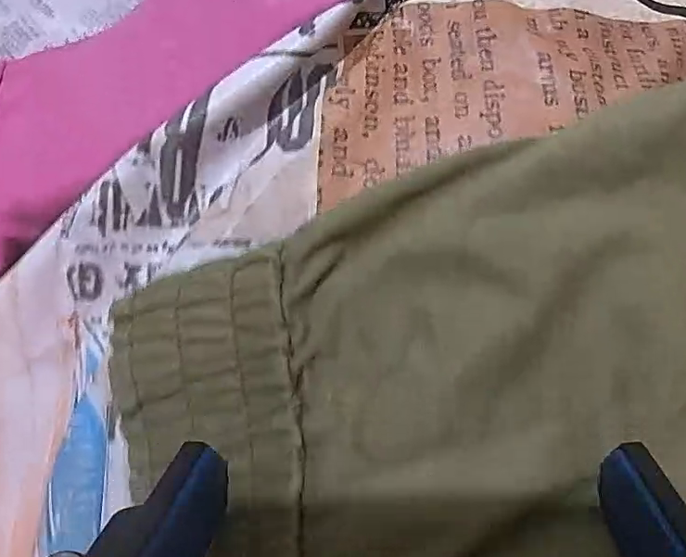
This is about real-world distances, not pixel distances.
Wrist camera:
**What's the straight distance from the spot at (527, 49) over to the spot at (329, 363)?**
5.8 inches

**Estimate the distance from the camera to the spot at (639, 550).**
3.0 inches

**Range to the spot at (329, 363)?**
4.7 inches

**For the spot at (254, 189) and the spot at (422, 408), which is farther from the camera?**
The spot at (254, 189)

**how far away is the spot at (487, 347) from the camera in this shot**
4.5 inches

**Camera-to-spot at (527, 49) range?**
7.7 inches

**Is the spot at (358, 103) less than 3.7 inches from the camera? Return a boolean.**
False

